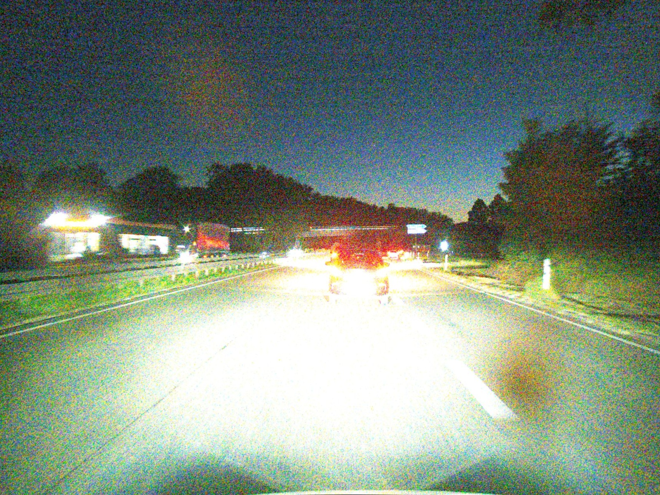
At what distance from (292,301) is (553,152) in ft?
47.2

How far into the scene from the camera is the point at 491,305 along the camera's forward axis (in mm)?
18181

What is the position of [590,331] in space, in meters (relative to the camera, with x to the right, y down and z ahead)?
(4.95, 1.52, 12.53)

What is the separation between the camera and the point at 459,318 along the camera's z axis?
583 inches

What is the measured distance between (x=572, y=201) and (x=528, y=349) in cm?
1893

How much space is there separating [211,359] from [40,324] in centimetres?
547

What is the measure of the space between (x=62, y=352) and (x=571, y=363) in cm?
712

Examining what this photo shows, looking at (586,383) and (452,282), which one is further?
(452,282)

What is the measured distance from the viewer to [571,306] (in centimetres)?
1643

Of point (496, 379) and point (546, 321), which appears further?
point (546, 321)

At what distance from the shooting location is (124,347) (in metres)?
10.1

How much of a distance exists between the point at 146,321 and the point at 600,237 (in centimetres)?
1485

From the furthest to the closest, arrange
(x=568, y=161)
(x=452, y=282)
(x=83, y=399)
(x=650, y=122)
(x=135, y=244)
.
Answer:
(x=135, y=244)
(x=452, y=282)
(x=568, y=161)
(x=650, y=122)
(x=83, y=399)

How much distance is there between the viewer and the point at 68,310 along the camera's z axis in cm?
1495

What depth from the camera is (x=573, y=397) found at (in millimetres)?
6975

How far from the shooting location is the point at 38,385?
745 cm

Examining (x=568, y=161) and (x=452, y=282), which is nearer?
(x=568, y=161)

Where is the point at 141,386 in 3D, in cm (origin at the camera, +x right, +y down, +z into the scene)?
(-206, 145, 736)

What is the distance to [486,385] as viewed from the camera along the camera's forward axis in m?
7.58

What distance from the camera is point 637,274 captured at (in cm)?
1958

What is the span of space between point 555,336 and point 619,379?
392 centimetres

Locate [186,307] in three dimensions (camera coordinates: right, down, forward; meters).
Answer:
(-3.57, 1.42, 16.76)

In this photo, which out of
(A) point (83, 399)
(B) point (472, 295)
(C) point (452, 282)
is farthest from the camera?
(C) point (452, 282)
